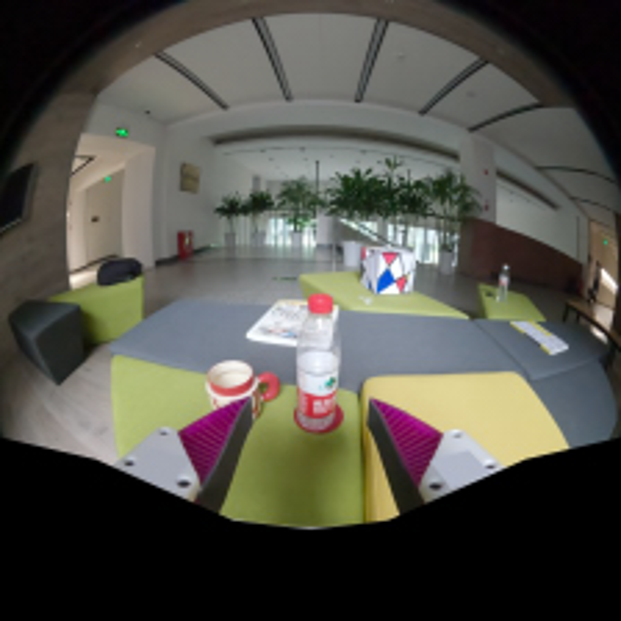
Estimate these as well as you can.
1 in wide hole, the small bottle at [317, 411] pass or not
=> No.
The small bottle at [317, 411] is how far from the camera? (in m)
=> 0.356
